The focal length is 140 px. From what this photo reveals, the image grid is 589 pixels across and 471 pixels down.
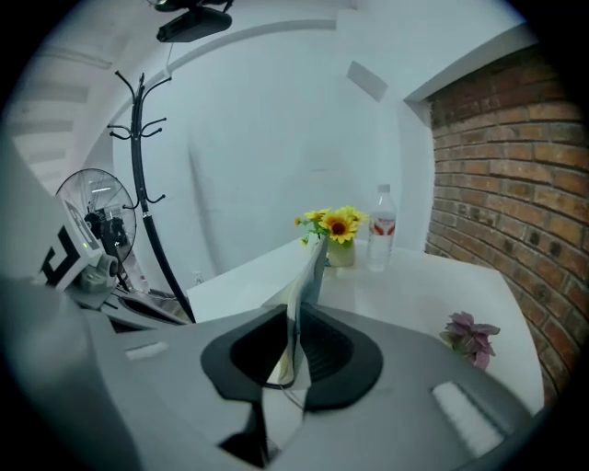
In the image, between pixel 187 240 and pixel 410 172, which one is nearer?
pixel 410 172

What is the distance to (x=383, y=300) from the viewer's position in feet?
0.801

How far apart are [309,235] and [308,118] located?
2.184 feet

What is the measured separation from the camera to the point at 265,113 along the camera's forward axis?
62.9cm

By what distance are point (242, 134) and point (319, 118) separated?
44.1 centimetres

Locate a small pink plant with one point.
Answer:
(472, 332)

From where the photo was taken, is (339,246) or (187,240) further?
(187,240)

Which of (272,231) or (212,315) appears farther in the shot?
(272,231)

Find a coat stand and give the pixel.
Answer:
(138, 155)

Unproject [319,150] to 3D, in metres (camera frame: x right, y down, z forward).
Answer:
(0.148, -0.442, 0.669)

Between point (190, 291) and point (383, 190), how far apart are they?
561 millimetres

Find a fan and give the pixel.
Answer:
(92, 219)

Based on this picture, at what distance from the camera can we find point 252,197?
30.85 inches

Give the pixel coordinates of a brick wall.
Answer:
[516,183]

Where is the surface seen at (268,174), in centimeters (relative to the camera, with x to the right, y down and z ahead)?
(-13.3, -32.9, 73.6)

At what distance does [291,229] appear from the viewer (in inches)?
32.02

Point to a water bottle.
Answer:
[383,229]

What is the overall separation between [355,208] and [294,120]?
59.4 cm

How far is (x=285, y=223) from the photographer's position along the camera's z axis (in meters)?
0.806

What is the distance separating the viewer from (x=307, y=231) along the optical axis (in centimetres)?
43.2

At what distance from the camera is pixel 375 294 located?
263 millimetres

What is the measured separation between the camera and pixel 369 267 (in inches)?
14.11
